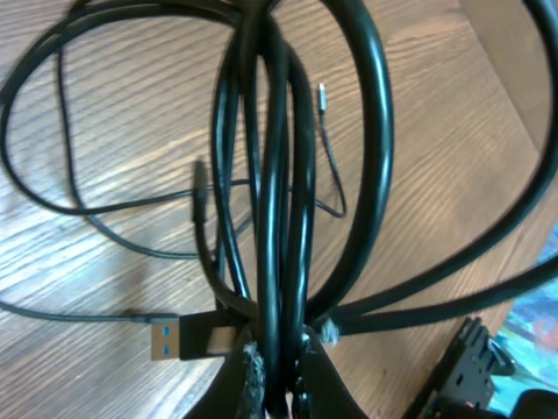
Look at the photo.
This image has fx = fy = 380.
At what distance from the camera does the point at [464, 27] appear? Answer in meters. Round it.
About 0.66 m
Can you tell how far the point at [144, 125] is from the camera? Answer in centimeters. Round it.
About 33 cm
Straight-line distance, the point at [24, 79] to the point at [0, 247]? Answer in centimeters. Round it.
About 13 cm
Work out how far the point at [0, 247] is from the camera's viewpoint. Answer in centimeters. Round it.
About 26 cm
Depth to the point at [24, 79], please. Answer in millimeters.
About 289 mm
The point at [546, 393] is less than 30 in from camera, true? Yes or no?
Yes
